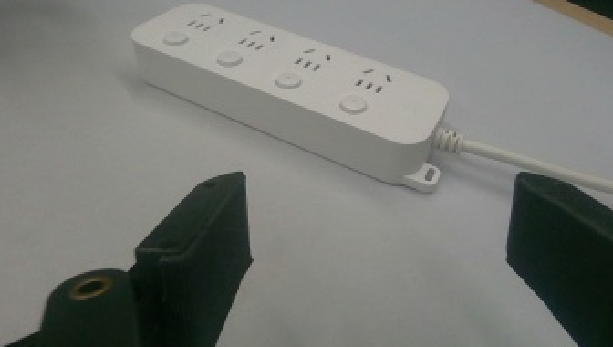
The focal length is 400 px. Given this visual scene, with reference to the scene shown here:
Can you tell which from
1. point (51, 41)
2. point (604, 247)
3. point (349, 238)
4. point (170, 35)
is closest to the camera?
point (604, 247)

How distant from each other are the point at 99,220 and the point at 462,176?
19.6cm

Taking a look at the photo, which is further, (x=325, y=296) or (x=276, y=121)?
(x=276, y=121)

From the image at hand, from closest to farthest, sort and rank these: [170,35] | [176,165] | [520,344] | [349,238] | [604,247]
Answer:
1. [604,247]
2. [520,344]
3. [349,238]
4. [176,165]
5. [170,35]

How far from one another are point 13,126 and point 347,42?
0.238 metres

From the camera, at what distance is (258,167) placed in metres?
0.229

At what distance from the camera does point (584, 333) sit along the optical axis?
68 mm

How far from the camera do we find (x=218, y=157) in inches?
9.14

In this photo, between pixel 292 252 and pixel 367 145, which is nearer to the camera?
pixel 292 252

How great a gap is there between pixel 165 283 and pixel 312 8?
352 mm

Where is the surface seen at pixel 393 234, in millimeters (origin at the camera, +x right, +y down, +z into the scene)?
(44, 31, 199)

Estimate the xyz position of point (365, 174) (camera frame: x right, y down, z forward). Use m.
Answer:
(0.034, 0.000, 0.225)

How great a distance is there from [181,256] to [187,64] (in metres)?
0.200

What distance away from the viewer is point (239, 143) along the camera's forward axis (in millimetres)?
242

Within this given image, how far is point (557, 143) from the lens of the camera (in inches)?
10.02

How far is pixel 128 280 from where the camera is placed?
0.068 metres

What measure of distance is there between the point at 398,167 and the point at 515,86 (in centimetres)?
15.8

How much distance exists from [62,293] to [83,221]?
0.150m

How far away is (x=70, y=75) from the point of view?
0.281 m

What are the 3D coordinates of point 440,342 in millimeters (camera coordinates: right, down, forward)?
(56, 71, 163)

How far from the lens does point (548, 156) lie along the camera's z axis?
24.5 centimetres

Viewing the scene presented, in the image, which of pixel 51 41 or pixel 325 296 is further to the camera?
pixel 51 41

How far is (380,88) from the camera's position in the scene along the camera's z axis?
9.22 inches
